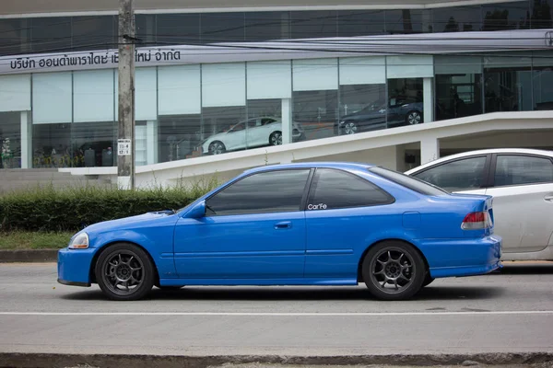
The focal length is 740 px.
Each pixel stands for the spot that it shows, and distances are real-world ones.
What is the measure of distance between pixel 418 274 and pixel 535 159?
3.29 meters

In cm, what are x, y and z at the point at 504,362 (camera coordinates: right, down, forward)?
(167, 131, 541)

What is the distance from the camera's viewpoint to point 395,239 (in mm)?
7914

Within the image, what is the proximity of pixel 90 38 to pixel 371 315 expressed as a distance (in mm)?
28339

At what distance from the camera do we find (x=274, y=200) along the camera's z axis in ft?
27.3

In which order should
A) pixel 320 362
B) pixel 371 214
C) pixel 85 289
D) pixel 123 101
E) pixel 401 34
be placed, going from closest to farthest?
pixel 320 362 → pixel 371 214 → pixel 85 289 → pixel 123 101 → pixel 401 34

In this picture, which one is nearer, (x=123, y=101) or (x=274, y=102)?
(x=123, y=101)

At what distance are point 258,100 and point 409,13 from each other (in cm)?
750

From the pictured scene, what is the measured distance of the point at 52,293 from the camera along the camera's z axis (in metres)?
9.65

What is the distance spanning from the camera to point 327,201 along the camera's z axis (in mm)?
8195

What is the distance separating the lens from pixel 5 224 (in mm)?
16438

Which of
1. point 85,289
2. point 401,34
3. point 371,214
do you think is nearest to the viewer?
point 371,214

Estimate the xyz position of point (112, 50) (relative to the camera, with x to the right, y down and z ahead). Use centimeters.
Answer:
(-723, -593, 3262)

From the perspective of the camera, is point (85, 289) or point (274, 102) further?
point (274, 102)

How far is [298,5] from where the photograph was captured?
106ft

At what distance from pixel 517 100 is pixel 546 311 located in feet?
82.3

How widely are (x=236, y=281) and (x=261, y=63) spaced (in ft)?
80.4

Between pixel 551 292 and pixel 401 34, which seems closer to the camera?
pixel 551 292

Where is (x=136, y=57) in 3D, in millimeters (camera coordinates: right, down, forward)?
(-6160, -5591, 32562)

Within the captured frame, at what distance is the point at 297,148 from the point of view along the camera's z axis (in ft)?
99.8

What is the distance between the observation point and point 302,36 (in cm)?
3180

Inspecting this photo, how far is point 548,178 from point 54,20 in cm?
2807

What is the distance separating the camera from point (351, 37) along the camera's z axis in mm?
31406
